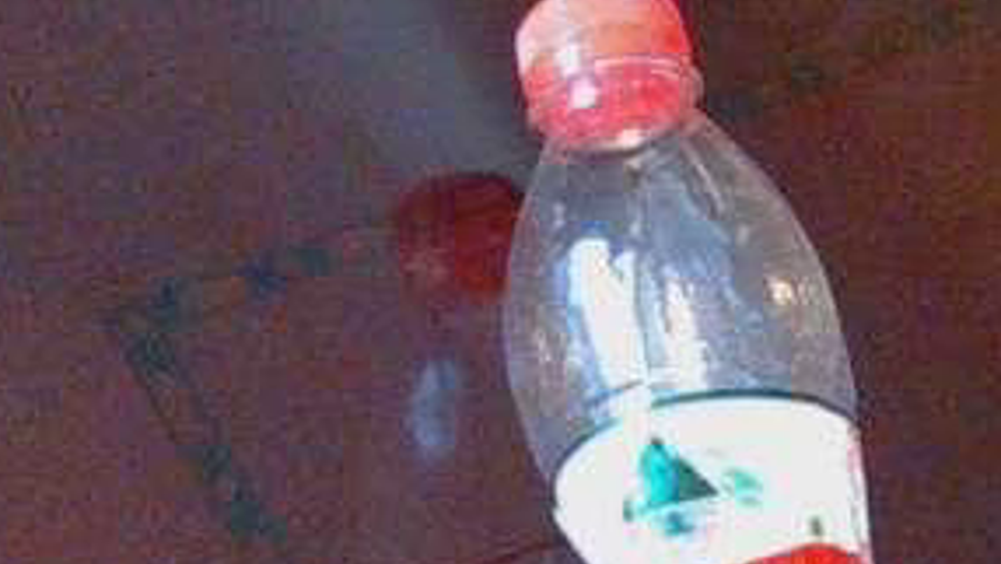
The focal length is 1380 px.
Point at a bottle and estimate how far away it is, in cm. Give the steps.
Pixel: (684, 387)
Endpoints: (524, 422), (840, 343)
Size in pixels = sqrt((840 - 524)^2 + (422 - 343)^2) = 326 px
Physical size: about 5.2 cm
Distance from the camera = focal length * physical size / size in pixels = 1380 * 5.2 / 326 = 22.0 cm
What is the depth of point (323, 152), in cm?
26.5
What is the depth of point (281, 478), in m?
0.233
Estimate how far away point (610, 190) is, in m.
0.227
